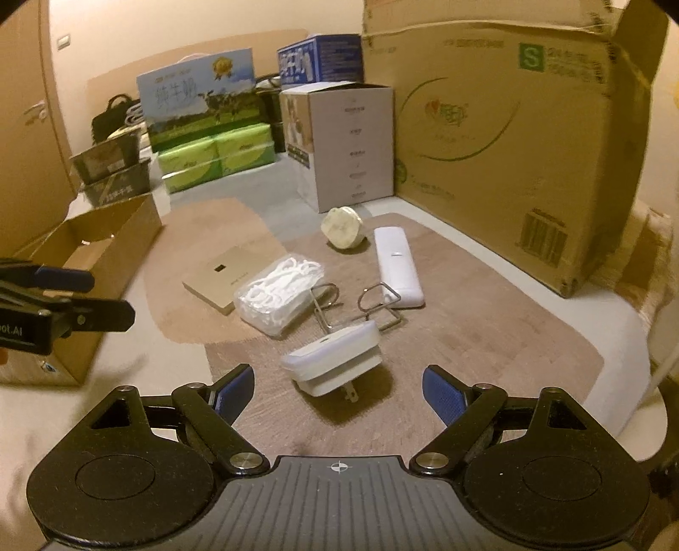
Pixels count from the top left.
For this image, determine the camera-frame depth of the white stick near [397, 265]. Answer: 31.9 cm
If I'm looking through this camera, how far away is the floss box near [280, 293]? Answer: 28.2 cm
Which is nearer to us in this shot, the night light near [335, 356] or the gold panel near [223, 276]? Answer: The night light
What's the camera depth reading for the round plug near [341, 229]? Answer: 36.7 cm
